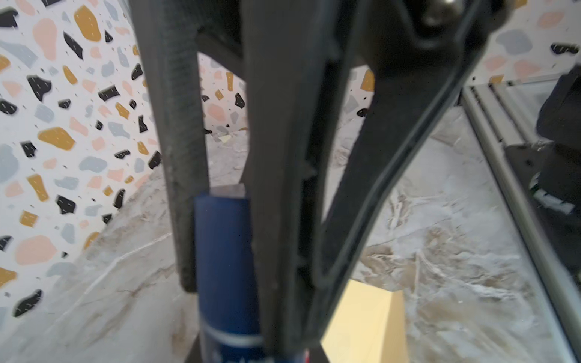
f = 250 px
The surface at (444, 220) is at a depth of 365 mm.
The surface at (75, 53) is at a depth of 487 mm.
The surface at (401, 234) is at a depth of 361 mm.
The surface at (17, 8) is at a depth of 399 mm.
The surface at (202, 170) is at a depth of 58 mm.
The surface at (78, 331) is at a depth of 340 mm.
